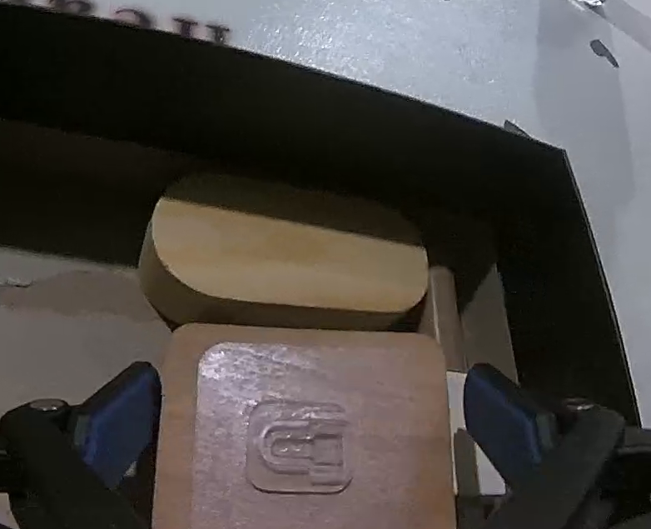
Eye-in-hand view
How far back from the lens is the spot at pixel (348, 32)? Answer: 0.281 m
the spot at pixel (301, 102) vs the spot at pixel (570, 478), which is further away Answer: the spot at pixel (301, 102)
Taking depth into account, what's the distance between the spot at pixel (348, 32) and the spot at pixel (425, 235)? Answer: 0.126 m
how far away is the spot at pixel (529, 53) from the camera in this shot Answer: 0.349 m
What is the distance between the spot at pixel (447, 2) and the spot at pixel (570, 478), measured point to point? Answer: 0.318 m
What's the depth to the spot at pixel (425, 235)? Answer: 0.209 m
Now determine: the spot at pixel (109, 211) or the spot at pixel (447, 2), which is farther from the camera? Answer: the spot at pixel (447, 2)
